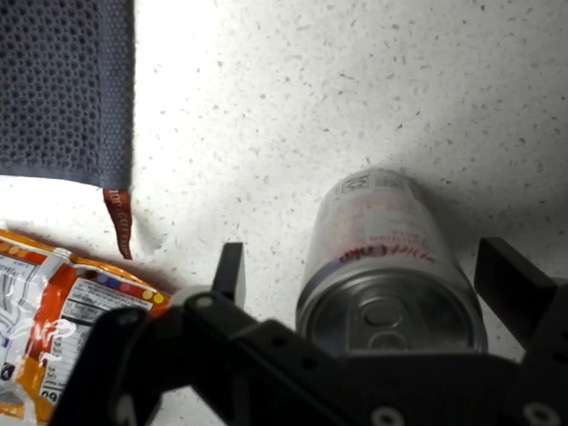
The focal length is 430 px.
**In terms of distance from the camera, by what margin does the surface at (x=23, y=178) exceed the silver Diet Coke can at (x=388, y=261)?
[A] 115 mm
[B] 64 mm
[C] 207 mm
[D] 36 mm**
A

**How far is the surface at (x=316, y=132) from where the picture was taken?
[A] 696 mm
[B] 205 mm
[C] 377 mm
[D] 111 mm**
B

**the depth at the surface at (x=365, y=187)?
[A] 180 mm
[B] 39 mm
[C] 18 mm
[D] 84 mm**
A

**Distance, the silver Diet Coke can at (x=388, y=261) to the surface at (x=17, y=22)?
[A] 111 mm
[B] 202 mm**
B

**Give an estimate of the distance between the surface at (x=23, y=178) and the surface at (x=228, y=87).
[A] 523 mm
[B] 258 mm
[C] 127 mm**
C

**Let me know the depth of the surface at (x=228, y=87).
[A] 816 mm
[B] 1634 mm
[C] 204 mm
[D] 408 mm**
C

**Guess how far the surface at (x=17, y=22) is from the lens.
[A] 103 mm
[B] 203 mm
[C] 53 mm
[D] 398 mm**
B

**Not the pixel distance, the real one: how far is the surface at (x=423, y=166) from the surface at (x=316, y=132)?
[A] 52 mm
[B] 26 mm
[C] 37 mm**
A

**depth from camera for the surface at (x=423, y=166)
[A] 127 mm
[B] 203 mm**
B

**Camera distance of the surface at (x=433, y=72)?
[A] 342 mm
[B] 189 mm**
B

